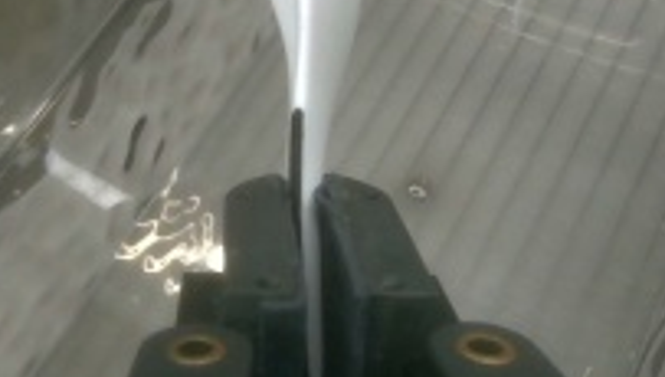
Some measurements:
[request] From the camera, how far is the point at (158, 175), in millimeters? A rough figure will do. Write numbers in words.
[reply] two hundred twenty-six millimetres
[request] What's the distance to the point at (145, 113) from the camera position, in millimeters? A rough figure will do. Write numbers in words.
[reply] two hundred five millimetres
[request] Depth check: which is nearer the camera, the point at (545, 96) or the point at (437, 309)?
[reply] the point at (437, 309)
